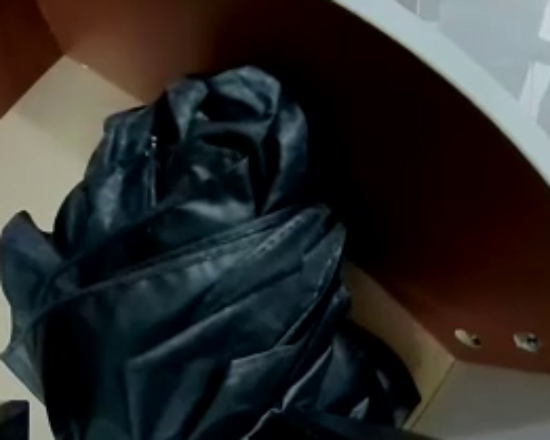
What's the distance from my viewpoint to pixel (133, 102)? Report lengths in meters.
0.150 meters
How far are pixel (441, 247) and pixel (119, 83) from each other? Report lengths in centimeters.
16.1 centimeters
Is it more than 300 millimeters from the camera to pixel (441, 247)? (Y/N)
N
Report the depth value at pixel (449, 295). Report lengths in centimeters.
13.0 centimeters
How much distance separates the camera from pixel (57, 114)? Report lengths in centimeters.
13.9 centimeters
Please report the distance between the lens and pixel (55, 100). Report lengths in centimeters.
14.2 centimeters
